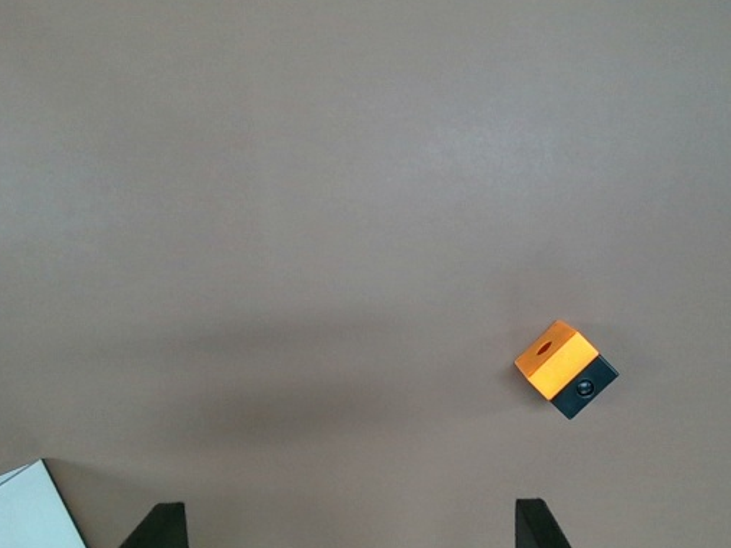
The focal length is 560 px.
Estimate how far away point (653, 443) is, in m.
0.664
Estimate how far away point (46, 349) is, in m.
0.661
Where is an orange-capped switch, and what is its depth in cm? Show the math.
Position in the image: (563, 364)
Edge pixels: (537, 339), (595, 397)
Size in the image = sqrt((595 - 537)^2 + (397 - 339)^2) = 82 px
True size ≈ 8.8 cm
Depth = focal length * true size / size in the image = 560 * 8.8 / 82 = 60.1 cm
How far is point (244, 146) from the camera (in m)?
0.622
